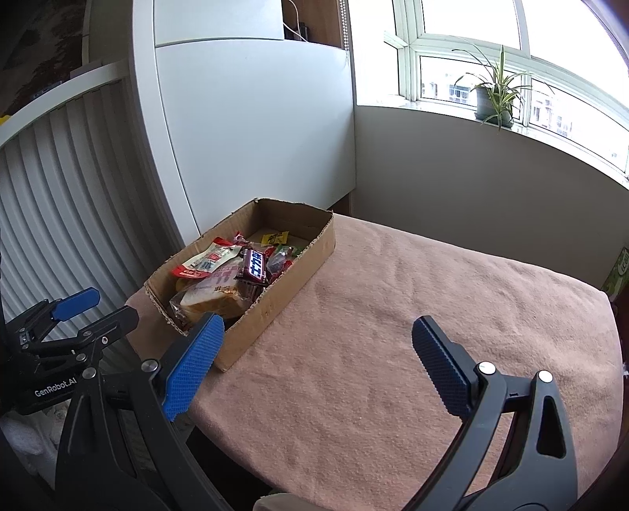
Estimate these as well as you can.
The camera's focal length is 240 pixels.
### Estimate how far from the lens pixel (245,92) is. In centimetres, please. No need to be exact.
39cm

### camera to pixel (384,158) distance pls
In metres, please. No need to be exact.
0.75m

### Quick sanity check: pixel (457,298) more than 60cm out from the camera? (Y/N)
N

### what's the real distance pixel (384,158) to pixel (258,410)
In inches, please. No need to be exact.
31in

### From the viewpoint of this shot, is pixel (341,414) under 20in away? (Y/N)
Y

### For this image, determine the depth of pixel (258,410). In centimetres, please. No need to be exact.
19cm

